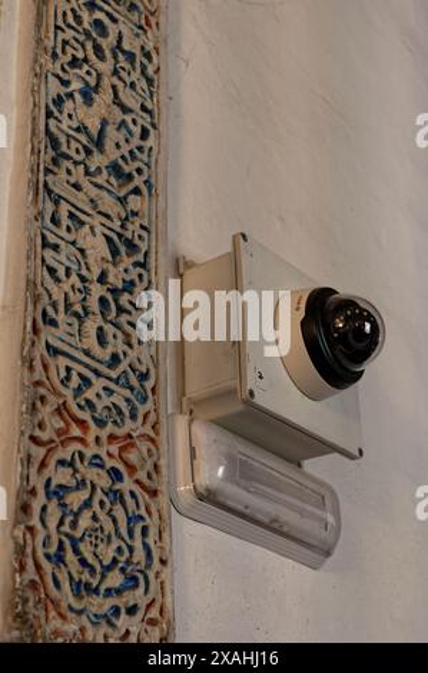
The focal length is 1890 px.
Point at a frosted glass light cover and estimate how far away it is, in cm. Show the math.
Location: (254, 494)
Opposite edges: (173, 443), (337, 541)
Size in the image = sqrt((337 - 173)^2 + (541 - 443)^2) = 191 px
Real size: about 21.0 cm
Distance from the camera = focal length * real size / size in the image = 1890 * 21.0 / 191 = 207.8 cm
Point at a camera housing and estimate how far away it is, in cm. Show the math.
Location: (272, 383)
Opposite edges: (218, 257), (321, 454)
Size in the image = sqrt((321 - 218)^2 + (454 - 257)^2) = 222 px
Real size: about 24.8 cm
Distance from the camera = focal length * real size / size in the image = 1890 * 24.8 / 222 = 211.1 cm
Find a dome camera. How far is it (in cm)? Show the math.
Location: (331, 340)
Opposite edges: (312, 398), (345, 295)
Size in the image = sqrt((345 - 312)^2 + (398 - 295)^2) = 108 px
Real size: about 12.1 cm
Distance from the camera = focal length * real size / size in the image = 1890 * 12.1 / 108 = 211.8 cm
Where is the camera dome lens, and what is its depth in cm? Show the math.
Location: (352, 330)
Opposite edges: (338, 294), (365, 365)
Size in the image = sqrt((365 - 338)^2 + (365 - 294)^2) = 76 px
Real size: about 8.5 cm
Distance from the camera = focal length * real size / size in the image = 1890 * 8.5 / 76 = 211.4 cm
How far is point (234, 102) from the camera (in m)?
2.36
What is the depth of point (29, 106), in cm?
198.6
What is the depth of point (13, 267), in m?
1.90
